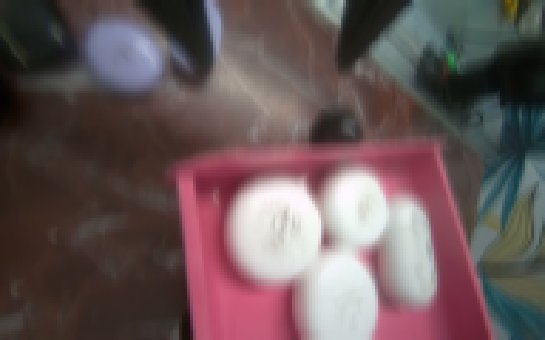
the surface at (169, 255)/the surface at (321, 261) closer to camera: The surface at (321, 261).
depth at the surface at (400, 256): 119 mm.
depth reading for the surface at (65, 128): 147 mm.
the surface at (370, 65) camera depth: 292 mm.
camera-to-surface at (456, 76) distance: 353 mm.
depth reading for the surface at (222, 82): 197 mm.
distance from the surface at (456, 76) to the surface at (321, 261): 450 mm.
